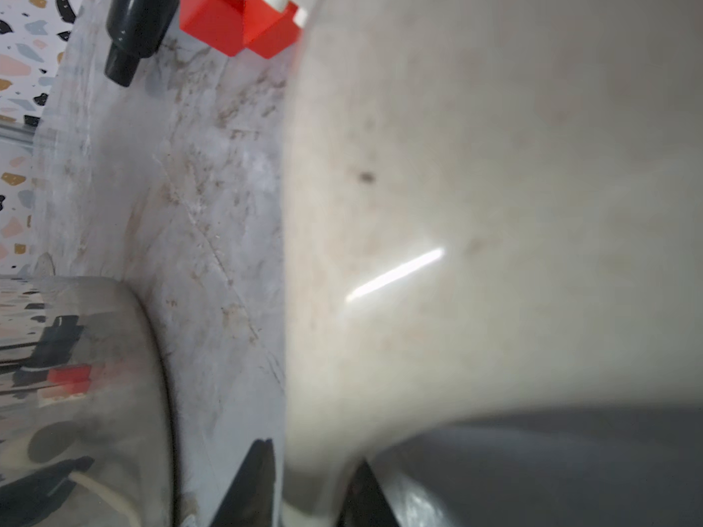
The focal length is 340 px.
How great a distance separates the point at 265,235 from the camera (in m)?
0.14

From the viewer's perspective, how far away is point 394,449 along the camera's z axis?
10.0cm

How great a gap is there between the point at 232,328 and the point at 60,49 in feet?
2.12

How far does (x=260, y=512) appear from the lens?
0.07m

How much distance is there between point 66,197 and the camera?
0.40 metres

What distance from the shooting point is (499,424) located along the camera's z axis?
8.4cm

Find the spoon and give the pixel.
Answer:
(507,200)

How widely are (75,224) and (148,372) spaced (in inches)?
11.54

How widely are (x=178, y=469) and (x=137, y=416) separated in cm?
4.0

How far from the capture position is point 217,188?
0.542 feet

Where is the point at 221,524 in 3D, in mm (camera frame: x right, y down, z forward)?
(-25, 46, 60)

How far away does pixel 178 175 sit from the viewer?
7.63 inches

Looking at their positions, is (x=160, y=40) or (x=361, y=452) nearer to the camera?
(x=361, y=452)

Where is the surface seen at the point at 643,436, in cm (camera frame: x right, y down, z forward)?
(5.3, 3.0, 7.0)

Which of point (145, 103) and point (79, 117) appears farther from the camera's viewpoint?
point (79, 117)

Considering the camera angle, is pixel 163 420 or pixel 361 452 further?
pixel 163 420

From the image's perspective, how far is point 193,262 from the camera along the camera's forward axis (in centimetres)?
17.7

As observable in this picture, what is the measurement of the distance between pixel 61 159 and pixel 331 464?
0.57 meters
